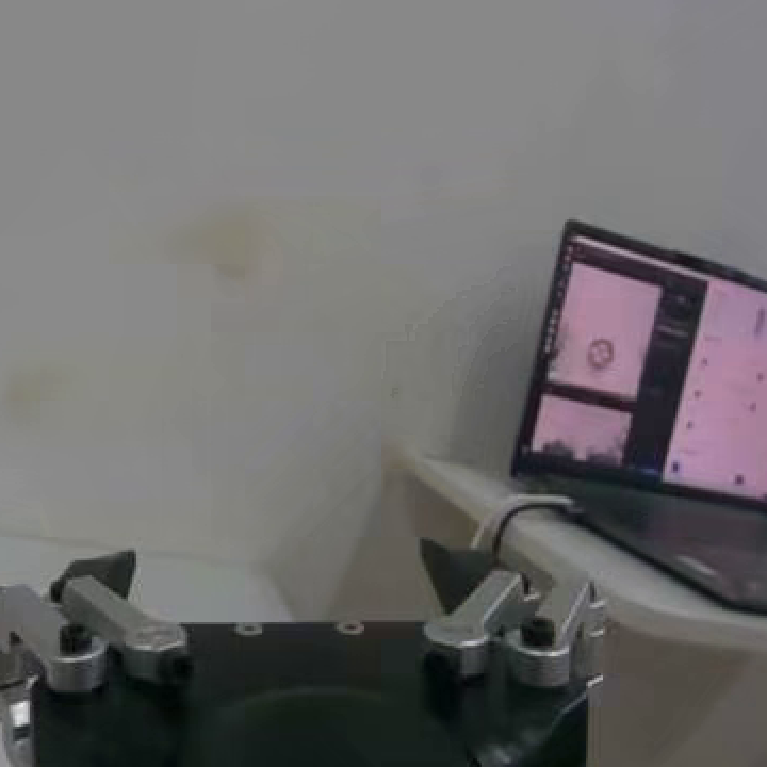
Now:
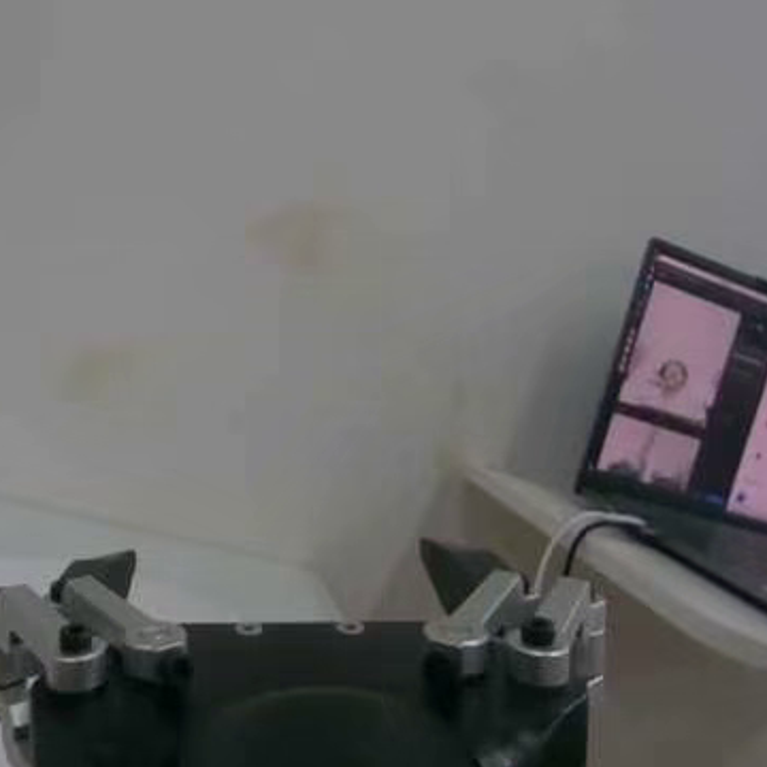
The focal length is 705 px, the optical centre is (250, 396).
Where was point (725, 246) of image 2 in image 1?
[646, 221]
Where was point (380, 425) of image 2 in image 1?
[318, 422]
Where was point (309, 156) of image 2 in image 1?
[225, 162]
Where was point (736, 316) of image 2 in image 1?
[656, 290]
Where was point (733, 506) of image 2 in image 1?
[669, 476]
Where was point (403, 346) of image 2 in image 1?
[335, 342]
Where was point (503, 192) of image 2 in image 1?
[422, 184]
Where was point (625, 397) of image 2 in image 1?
[553, 377]
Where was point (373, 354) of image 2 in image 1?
[306, 353]
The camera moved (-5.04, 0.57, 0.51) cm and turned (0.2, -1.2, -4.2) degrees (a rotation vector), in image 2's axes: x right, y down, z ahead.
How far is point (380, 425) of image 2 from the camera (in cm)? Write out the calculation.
In image 1: (318, 422)
Lens distortion: small
With the camera's turn undone = (318, 422) rotated by (-0.2, 1.2, 4.2) degrees = (331, 430)
Shift in x = 331 - 380 = -49 px
Pixels from centre = 331 - 250 = 81 px
Depth = (focal length * move right - pixels from centre * move ahead) / shift = (705 * (-5.04) - 81 * 0.51) / (-49) = (-3553.2 - 41.31) / (-49) = -3594.51 / (-49) = 73.4 cm
